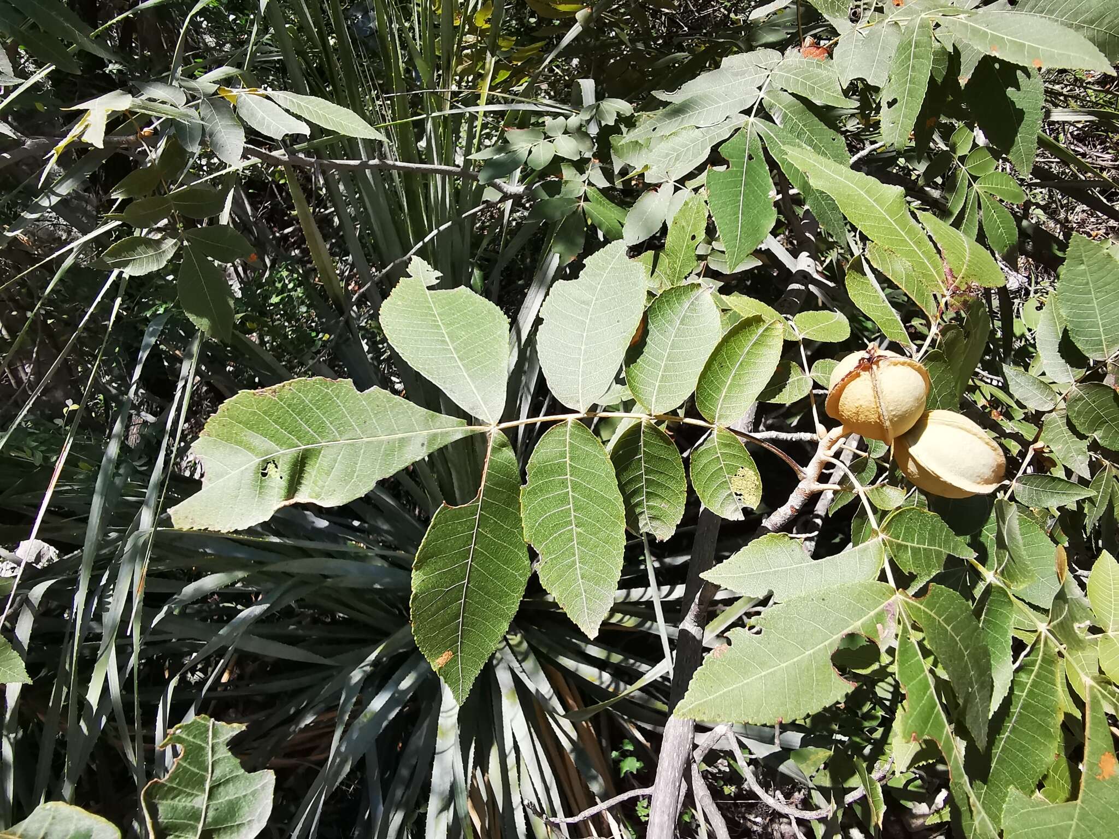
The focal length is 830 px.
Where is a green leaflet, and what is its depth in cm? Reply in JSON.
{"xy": [306, 450], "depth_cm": 26.1}
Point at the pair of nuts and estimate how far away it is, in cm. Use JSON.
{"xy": [912, 427], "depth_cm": 28.8}
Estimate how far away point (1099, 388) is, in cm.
33.7
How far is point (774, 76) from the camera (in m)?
0.386
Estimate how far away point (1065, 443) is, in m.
0.356
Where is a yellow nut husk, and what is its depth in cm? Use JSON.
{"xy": [949, 456], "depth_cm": 27.4}
